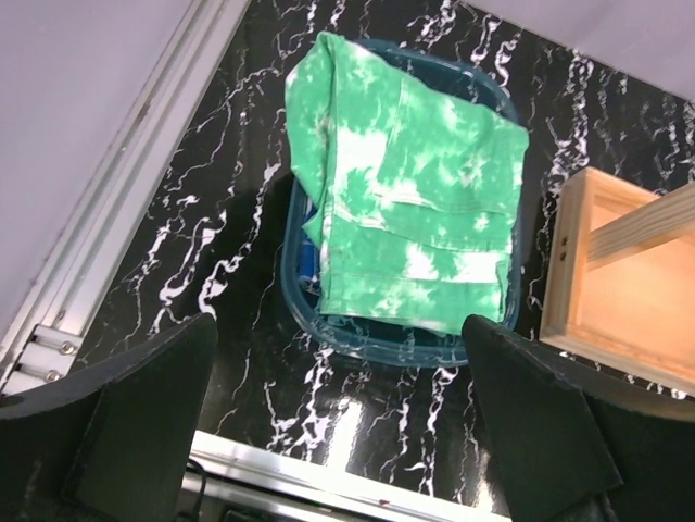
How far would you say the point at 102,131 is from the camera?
501mm

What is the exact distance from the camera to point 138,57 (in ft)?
1.705

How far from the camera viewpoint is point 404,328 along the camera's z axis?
0.453 metres

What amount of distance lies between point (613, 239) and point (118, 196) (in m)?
0.568

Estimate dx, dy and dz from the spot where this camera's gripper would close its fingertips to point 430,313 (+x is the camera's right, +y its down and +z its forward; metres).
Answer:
(0.083, 0.029, 0.273)

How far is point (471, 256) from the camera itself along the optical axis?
435 mm

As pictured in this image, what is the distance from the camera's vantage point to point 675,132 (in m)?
0.689

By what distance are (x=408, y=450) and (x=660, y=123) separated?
2.179 feet

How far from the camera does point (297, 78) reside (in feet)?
1.340

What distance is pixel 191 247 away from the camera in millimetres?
471

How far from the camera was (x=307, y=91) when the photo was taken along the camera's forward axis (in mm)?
409

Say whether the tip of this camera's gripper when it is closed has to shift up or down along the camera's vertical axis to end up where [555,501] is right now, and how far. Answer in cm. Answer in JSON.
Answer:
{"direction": "down", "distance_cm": 3.0}

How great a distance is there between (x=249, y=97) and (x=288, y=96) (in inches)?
6.05

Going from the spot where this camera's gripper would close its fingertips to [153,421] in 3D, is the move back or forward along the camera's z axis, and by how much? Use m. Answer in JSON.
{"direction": "back", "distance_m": 0.052}

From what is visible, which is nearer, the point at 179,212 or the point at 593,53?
the point at 179,212

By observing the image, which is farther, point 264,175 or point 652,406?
point 264,175

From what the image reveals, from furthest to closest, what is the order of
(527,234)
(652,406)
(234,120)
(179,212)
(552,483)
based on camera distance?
1. (527,234)
2. (234,120)
3. (179,212)
4. (552,483)
5. (652,406)

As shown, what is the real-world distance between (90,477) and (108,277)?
0.429 metres

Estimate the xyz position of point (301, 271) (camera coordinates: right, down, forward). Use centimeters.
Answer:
(-4.6, 0.6, 41.1)

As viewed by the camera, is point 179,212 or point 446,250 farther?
point 179,212

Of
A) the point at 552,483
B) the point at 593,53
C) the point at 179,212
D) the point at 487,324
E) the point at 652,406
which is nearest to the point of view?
the point at 652,406

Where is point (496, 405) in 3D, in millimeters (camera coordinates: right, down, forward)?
(42, 40, 119)

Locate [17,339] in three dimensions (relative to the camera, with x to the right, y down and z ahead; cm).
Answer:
(-33.7, 7.6, 42.6)

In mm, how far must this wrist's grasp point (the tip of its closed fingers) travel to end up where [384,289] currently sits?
263

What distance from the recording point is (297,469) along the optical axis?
43.2 centimetres

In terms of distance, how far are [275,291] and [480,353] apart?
367 mm

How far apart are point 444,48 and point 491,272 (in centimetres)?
39.2
